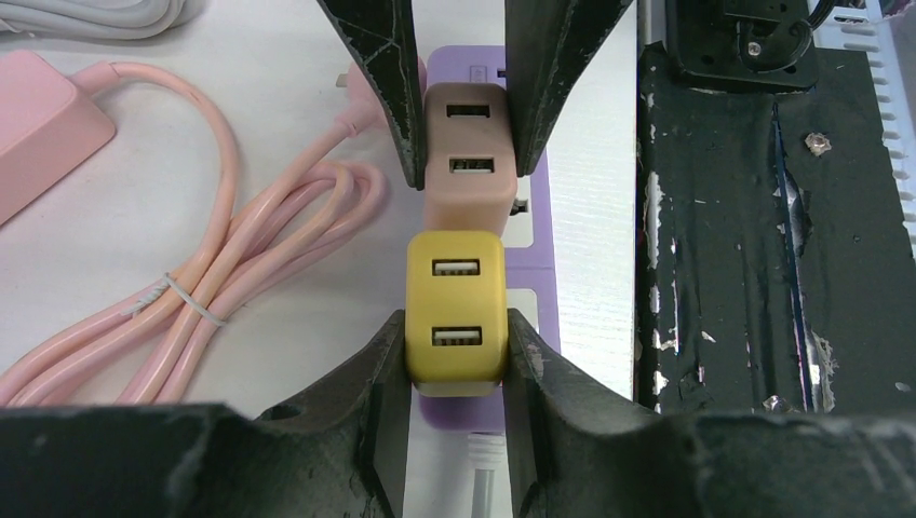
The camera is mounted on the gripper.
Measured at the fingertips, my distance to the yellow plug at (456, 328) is 3.4 centimetres.
